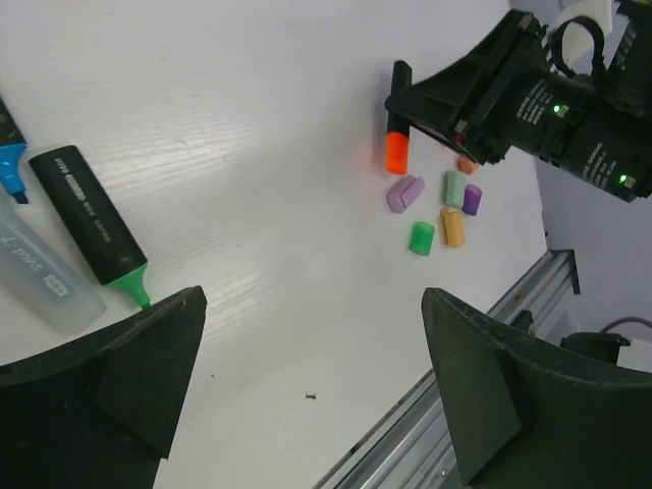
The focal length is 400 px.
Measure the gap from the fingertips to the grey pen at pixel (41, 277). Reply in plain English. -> The grey pen at pixel (41, 277) lies roughly 0.144 metres from the fingertips.
